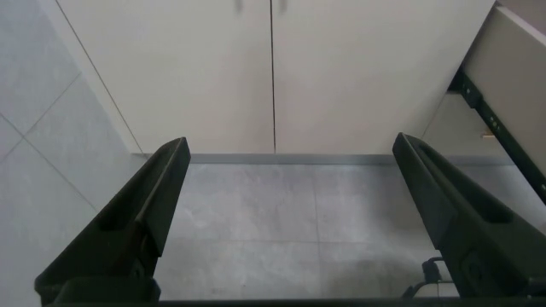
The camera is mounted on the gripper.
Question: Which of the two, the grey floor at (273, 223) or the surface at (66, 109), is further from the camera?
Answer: the grey floor at (273, 223)

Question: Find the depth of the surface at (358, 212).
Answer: 89.9 cm

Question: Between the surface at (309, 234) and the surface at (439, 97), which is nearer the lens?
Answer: the surface at (439, 97)

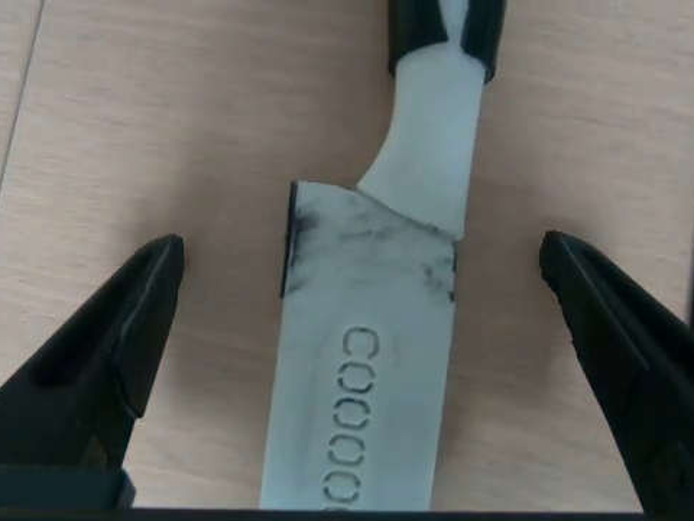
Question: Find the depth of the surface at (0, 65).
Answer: 14.4 cm

